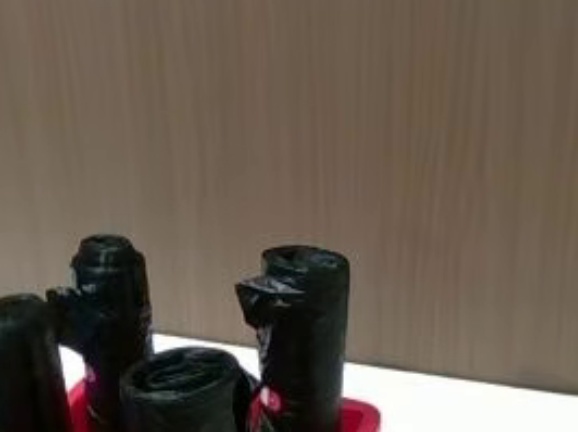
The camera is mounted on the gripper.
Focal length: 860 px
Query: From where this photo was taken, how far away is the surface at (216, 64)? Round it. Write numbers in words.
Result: sixty-two centimetres
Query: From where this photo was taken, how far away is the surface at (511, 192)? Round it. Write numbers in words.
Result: fifty-eight centimetres
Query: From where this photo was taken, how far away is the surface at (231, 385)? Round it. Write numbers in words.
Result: thirty-three centimetres
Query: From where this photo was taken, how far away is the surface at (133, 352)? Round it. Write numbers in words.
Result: forty-six centimetres
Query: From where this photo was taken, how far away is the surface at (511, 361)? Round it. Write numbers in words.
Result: sixty-two centimetres
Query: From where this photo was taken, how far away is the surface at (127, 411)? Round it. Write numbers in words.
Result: thirty-two centimetres
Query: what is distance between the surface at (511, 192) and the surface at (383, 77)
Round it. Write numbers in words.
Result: twelve centimetres
